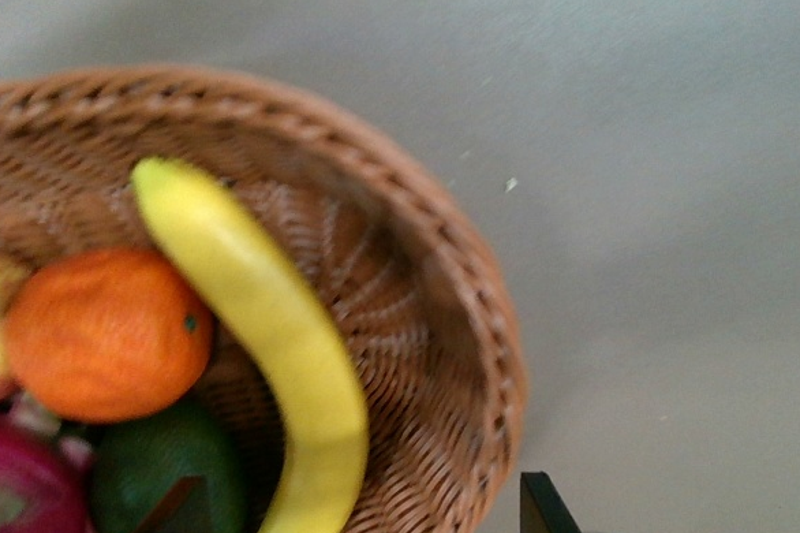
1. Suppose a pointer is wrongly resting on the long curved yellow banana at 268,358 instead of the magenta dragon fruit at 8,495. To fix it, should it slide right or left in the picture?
left
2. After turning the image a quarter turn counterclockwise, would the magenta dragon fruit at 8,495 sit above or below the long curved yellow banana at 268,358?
below
